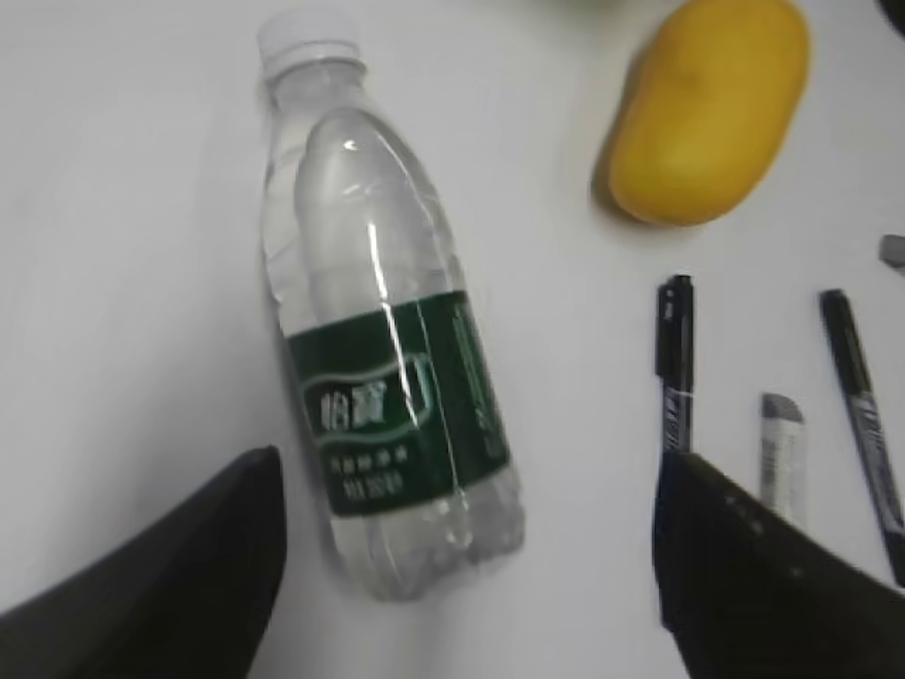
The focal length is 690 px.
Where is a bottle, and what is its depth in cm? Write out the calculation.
Position in the image: (400, 416)
Edges: (280, 324), (461, 274)
Span in pixels = sqrt((461 - 280)^2 + (324 - 274)^2) = 188 px
Actual span: about 5.7 cm
Distance from the camera = focal length * actual span / span in pixels = 690 * 5.7 / 188 = 20.9 cm
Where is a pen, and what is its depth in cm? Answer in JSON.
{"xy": [676, 296], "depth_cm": 28.8}
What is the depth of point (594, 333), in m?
0.279
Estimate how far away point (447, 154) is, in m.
0.264
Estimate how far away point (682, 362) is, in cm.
28.4
